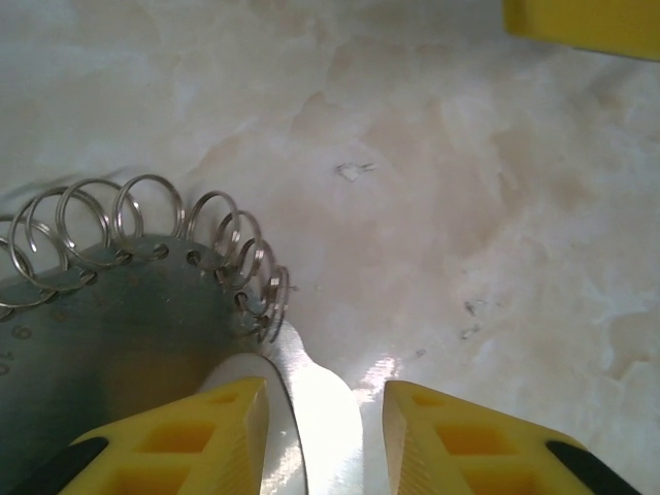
Which one's nearer, the spot at pixel (350, 415) or the spot at pixel (573, 402)? Return JSON. -> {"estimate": "spot at pixel (350, 415)"}
Camera distance of the spot at pixel (520, 175)? Measure in cm. Return JSON. -> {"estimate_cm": 18.3}
Which is farther out, the spot at pixel (29, 274) or the spot at pixel (437, 373)? Return JSON. -> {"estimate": "spot at pixel (437, 373)"}
